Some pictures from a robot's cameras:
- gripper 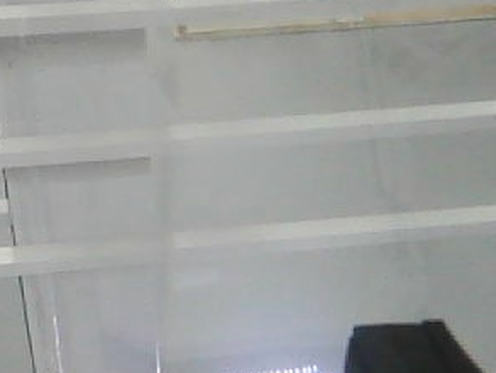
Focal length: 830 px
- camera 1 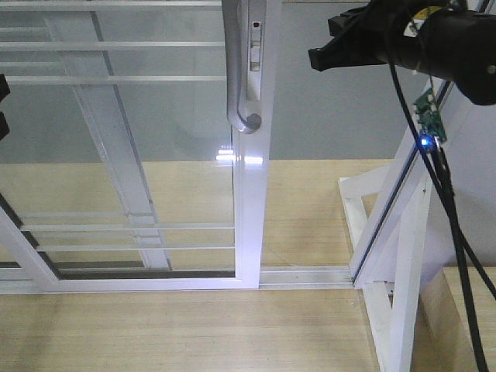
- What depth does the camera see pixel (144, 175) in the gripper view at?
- 431 millimeters
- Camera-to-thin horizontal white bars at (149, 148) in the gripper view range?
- 426 millimeters
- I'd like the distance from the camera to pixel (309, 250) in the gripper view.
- 452 millimeters
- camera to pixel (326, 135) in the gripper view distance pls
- 415 millimeters
